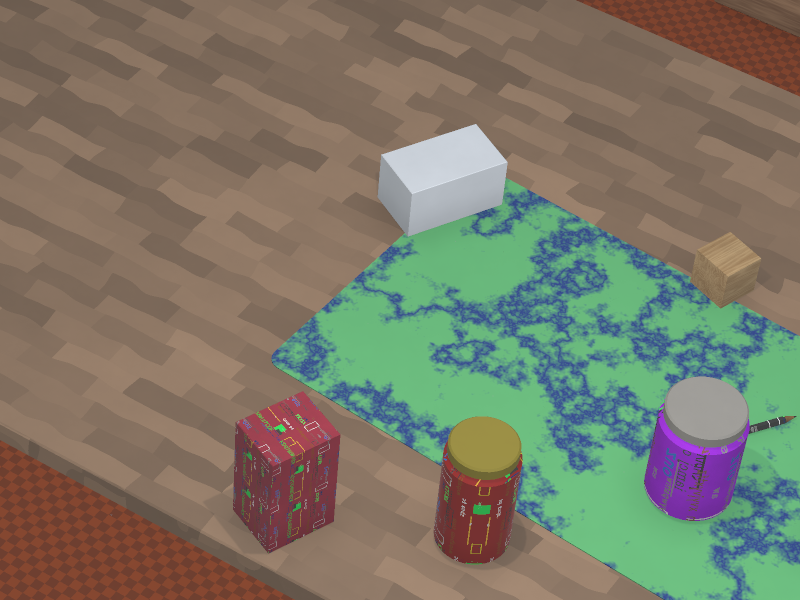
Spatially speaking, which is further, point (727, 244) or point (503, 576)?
point (727, 244)

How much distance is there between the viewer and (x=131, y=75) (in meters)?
2.852

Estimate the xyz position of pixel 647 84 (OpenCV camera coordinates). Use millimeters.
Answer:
(291, -253, 2903)

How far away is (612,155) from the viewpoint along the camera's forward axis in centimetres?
281.3

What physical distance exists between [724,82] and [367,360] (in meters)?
0.632

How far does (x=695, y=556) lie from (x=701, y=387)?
0.166 meters

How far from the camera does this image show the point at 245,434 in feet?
7.585

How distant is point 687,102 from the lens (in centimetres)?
288.6

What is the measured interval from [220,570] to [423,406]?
896mm

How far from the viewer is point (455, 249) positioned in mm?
2687

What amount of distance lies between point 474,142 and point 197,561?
899mm

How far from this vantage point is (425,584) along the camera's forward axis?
2.367 metres

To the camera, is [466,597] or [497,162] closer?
[466,597]

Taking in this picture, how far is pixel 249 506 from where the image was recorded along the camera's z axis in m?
2.373

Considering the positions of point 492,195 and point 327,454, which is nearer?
point 327,454

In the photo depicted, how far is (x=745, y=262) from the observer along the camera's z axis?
8.638ft

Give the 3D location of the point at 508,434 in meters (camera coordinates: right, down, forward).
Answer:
(0.102, 0.126, 2.318)
